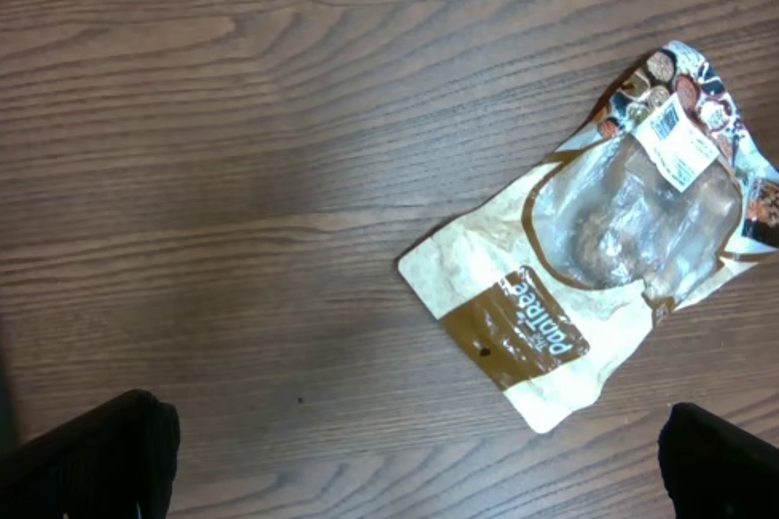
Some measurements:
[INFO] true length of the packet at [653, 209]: 23.0 centimeters
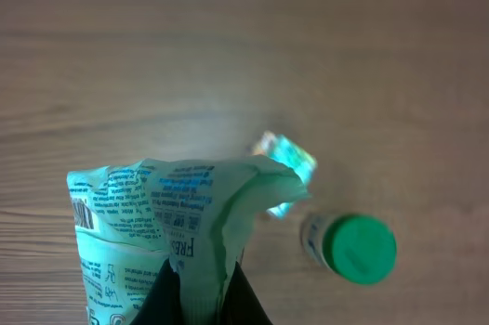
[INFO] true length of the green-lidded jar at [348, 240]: 9.4 centimeters
